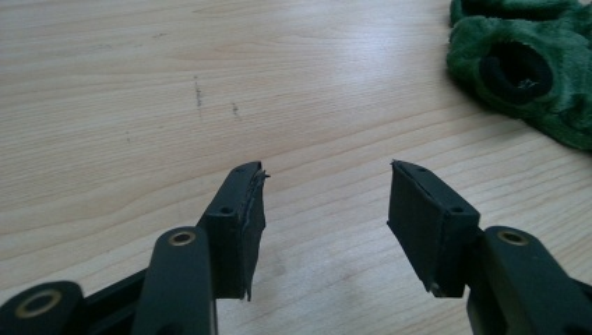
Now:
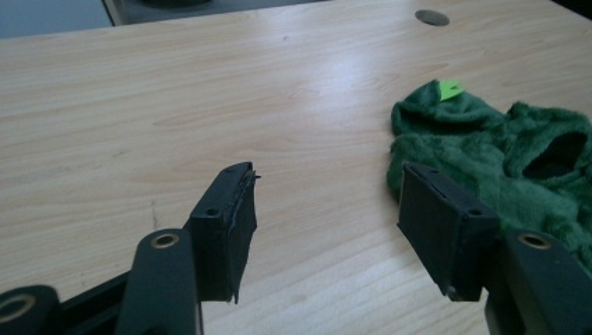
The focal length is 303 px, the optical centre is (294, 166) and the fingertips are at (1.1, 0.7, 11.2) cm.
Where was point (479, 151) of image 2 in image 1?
[557, 36]
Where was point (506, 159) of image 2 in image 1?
[589, 44]
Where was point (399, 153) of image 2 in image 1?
[461, 37]
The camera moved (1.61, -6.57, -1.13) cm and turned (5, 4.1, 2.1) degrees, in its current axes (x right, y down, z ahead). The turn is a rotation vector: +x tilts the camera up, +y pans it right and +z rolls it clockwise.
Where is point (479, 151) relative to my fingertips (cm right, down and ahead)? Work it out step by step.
Same point in image 1: (557, 36)
Lens distortion: small
Corrected for the turn = (557, 36) rotated by (-5, -4.1, -2.1) degrees = (510, 64)
Parallax in y = 64 − 151 = -87 px
Pixels from centre = 64 − 166 = -102 px
Depth = (focal length × move down − pixels from centre × move ahead) / parallax = (303 × (-6.57) − (-102) × (-1.13)) / (-87) = (-1990.71 − 115.26) / (-87) = -2105.97 / (-87) = 24.2 cm
Right of the camera = (x − centre x) × depth / focal length = (479 − 294) × 24.2 / 303 = 14.8 cm
Down from the camera = (y − centre y) × depth / focal length = (151 − 166) × 24.2 / 303 = -1.2 cm
From the fingertips = (right, down, depth) − fingertips = (14.8, -1.2, 24.2) − (1.1, 0.7, 11.2) = (13.7, -1.9, 13.0) cm
Between the fingers? no
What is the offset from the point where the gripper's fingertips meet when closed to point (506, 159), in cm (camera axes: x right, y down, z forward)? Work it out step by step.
Same point in image 1: (589, 44)
Lens distortion: small
Corrected for the turn = (589, 44) rotated by (-5, -4.1, -2.1) degrees = (538, 71)
Parallax in y = 71 − 159 = -88 px
Pixels from centre = 71 − 166 = -95 px
Depth = (focal length × move down − pixels from centre × move ahead) / parallax = (303 × (-6.57) − (-95) × (-1.13)) / (-88) = (-1990.71 − 107.35) / (-88) = -2098.06 / (-88) = 23.8 cm
Right of the camera ≈ 16.8 cm
Down from the camera ≈ -0.6 cm
From the fingertips = (right, down, depth) − fingertips = (16.8, -0.6, 23.8) − (1.1, 0.7, 11.2) = (15.7, -1.3, 12.6) cm
Between the fingers? no
